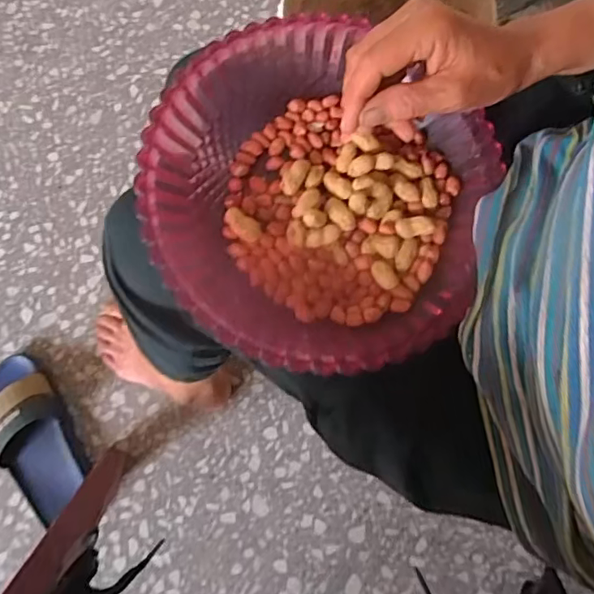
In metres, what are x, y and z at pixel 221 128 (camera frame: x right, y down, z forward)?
(-0.054, -0.125, 0.370)

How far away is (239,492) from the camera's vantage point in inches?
30.35

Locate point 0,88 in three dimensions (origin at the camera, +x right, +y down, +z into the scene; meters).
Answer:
(-0.525, -0.380, 0.915)

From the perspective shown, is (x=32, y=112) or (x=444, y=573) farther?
(x=32, y=112)

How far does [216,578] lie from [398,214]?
0.58m

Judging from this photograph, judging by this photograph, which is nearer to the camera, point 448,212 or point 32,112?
point 448,212

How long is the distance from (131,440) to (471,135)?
2.079ft

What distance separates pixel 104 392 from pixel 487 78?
691 mm

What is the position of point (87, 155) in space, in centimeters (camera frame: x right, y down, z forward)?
(-34.7, -24.5, 87.4)

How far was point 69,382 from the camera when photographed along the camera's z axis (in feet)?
2.68

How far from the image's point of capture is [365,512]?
29.53 inches

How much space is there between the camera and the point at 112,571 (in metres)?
0.78

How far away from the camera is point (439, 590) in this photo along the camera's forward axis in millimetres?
723

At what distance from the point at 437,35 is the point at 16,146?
83.1cm

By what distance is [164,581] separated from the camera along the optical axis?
29.92 inches

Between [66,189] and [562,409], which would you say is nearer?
[562,409]

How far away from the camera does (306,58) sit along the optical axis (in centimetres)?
36.1

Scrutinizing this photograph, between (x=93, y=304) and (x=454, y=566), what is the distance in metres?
0.60

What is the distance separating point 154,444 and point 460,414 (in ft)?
1.78

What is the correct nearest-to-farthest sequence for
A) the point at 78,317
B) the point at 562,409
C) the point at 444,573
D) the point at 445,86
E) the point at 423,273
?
the point at 562,409 < the point at 445,86 < the point at 423,273 < the point at 444,573 < the point at 78,317

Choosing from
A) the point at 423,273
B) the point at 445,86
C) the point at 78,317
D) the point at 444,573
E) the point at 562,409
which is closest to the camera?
the point at 562,409

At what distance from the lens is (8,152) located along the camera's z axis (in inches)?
34.96

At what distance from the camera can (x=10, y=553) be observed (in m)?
0.79
